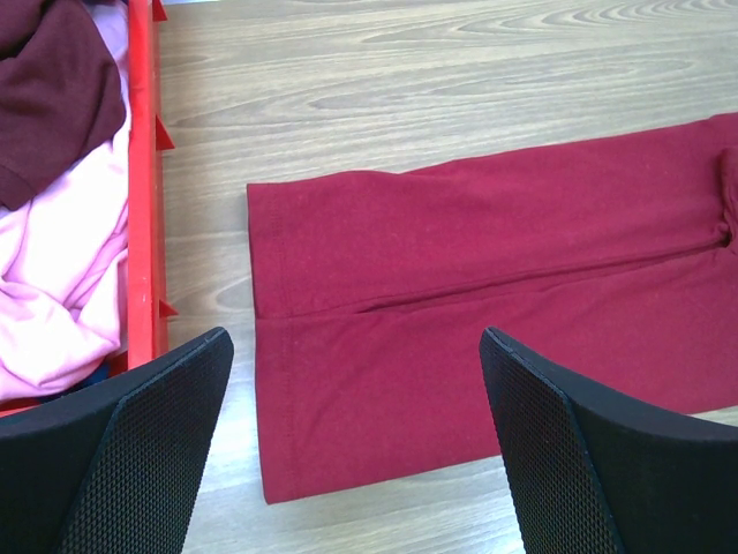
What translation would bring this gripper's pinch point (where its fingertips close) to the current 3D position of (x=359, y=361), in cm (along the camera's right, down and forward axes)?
(-0.3, 3.9, 17.9)

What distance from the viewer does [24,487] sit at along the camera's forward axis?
0.063 metres

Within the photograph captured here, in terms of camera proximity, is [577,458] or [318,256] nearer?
[577,458]

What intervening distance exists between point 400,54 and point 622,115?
218 millimetres

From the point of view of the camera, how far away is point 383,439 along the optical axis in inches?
12.25

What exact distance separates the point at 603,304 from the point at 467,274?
0.110 meters

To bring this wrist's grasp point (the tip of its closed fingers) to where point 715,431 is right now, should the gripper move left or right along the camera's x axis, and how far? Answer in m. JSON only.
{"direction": "right", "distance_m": 0.058}

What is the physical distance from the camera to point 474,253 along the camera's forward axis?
36.2 cm

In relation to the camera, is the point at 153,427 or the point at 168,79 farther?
the point at 168,79

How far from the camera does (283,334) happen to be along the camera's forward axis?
33.1 centimetres

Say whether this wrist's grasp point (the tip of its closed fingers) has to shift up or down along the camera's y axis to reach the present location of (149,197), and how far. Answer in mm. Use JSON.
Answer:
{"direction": "up", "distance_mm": 72}

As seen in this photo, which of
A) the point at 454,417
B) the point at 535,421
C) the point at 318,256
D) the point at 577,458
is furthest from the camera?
the point at 318,256

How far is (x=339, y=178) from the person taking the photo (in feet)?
1.221

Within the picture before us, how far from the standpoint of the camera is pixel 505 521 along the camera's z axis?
0.986 ft

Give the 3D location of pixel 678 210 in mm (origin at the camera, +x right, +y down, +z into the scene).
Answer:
(264, -62, 384)

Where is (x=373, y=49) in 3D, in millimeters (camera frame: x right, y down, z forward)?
(1, -225, 433)

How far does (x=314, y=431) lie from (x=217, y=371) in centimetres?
18.8

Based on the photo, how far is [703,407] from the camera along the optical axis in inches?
13.06

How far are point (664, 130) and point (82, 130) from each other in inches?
18.77

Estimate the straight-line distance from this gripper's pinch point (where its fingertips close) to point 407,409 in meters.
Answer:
0.187

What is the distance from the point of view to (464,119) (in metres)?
0.411

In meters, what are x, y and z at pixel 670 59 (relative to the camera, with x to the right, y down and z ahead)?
(0.303, -0.226, 0.453)

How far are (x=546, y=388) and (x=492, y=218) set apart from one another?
296 mm

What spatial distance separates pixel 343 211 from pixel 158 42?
0.822 ft

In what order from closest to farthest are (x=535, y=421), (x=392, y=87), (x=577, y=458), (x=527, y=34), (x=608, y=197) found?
(x=577, y=458), (x=535, y=421), (x=608, y=197), (x=392, y=87), (x=527, y=34)

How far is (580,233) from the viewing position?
37.4 centimetres
